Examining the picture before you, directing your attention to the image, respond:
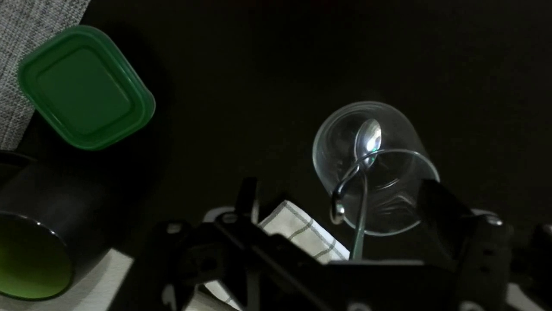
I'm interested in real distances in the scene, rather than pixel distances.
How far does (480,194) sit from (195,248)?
33.6 cm

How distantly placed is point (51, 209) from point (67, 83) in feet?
0.33

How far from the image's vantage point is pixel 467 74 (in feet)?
0.94

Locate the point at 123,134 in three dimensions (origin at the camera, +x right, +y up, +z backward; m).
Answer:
(-0.133, 0.019, -0.273)

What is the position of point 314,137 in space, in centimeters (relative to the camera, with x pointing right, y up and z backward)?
(3.5, 2.0, -31.3)

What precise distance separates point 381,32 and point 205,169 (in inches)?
8.28

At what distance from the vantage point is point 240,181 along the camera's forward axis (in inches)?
13.20

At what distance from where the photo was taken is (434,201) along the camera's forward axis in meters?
0.15

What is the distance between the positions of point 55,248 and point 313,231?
0.765ft

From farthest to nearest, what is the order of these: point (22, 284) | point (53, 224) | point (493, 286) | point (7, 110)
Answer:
1. point (7, 110)
2. point (22, 284)
3. point (53, 224)
4. point (493, 286)

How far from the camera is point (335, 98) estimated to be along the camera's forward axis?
0.968ft

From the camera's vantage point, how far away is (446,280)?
0.09 metres

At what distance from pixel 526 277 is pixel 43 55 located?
32.5 centimetres

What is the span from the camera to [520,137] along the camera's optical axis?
1.019 ft

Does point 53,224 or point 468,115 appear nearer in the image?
point 53,224

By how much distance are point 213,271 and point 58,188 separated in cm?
21.0

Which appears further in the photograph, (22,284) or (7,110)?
(7,110)

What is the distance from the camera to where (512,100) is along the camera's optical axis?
29.5 centimetres

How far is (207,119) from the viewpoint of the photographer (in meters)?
0.30

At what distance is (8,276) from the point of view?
25.5 cm

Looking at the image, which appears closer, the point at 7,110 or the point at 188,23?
the point at 188,23

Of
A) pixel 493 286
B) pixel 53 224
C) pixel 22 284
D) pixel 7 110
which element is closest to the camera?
pixel 493 286

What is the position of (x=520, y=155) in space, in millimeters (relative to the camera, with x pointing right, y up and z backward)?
(244, 2, -319)
